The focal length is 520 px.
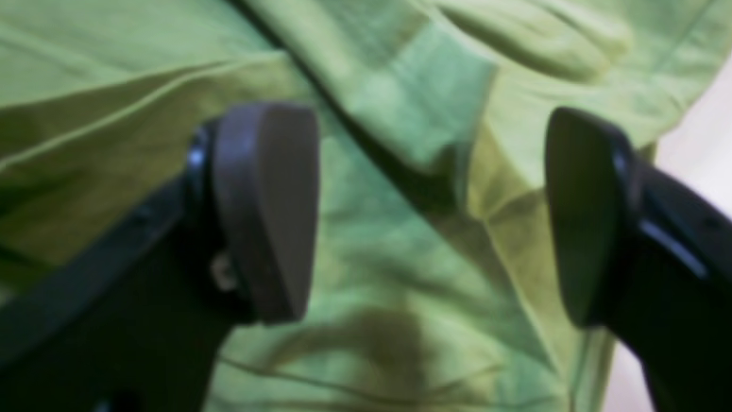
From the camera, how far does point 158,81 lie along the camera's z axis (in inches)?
5.94

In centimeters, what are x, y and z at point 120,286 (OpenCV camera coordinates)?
(-3.1, 1.0, 7.2)

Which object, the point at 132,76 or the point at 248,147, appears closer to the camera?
the point at 248,147

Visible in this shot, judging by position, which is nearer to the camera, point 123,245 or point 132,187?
point 123,245

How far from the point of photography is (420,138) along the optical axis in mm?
142

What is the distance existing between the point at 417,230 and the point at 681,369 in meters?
0.096

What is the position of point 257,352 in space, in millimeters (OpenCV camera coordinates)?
(-30, 41, 153)

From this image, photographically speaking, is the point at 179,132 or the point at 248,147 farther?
the point at 179,132

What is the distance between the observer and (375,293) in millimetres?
157

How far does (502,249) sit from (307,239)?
0.079 metres

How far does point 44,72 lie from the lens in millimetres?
166

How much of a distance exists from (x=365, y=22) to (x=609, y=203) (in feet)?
0.308

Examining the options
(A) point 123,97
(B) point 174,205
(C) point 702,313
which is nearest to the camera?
(C) point 702,313

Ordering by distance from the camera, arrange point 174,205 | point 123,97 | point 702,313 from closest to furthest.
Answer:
point 702,313
point 174,205
point 123,97

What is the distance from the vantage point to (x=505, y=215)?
0.160 meters

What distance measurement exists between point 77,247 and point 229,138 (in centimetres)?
9.5

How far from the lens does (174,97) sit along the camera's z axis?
15.2 cm

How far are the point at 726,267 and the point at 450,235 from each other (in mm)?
101

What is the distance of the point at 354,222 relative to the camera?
0.160m

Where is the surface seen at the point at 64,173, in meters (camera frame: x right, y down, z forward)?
(-0.080, -0.009, 0.150)

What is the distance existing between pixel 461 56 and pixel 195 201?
0.080 m

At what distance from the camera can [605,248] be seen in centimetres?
8.1

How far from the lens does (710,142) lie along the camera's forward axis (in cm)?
17.1
